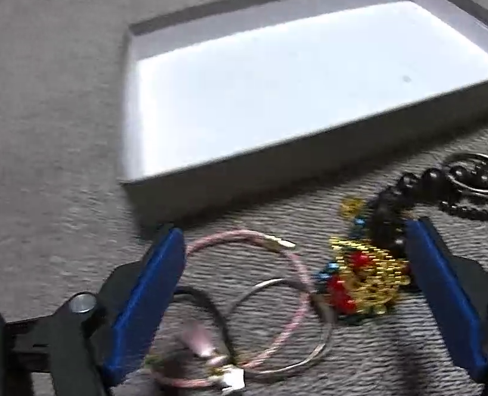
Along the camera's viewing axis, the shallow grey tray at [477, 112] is 0.191 m out.
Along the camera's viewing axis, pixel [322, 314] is 0.149 m out.
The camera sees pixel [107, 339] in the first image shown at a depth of 0.073 m.
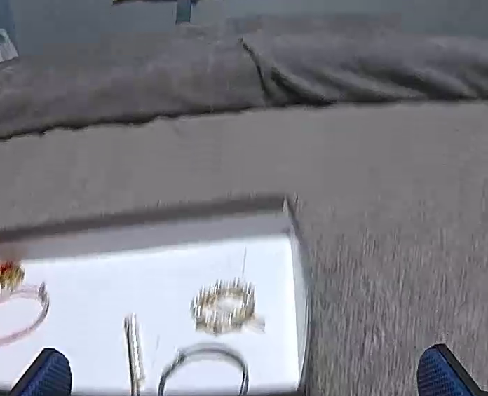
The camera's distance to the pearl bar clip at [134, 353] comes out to 0.235 m.
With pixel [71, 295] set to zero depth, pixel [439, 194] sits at 0.074 m.
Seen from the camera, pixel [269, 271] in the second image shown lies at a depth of 0.296 m.
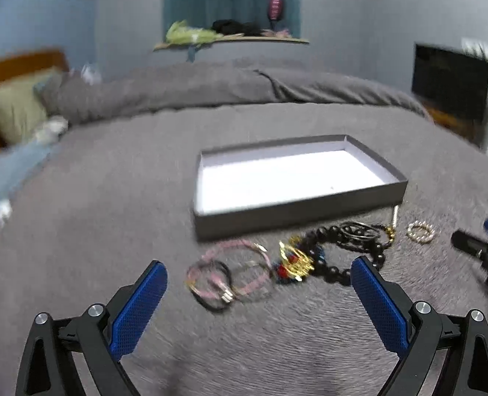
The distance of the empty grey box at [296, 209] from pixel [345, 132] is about 0.388 m.
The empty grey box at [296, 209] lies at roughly 0.251 m from the camera.
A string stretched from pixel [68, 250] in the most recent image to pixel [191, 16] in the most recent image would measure 2.955 m.
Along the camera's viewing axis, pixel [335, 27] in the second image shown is 1.178 m out.
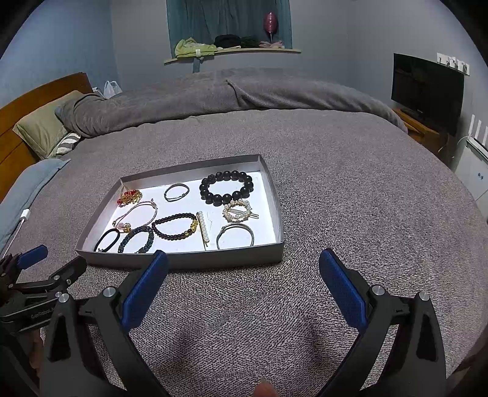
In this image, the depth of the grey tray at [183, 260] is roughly 0.187 m.
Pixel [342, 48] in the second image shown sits 0.754 m from the camera.
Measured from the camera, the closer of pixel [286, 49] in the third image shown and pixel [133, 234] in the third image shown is pixel [133, 234] in the third image shown.
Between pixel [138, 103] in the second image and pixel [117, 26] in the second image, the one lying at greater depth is pixel [117, 26] in the second image.
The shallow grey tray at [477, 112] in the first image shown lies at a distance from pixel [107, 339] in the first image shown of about 0.225 m.
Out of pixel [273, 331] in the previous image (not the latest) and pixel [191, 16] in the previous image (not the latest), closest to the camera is pixel [273, 331] in the previous image (not the latest).
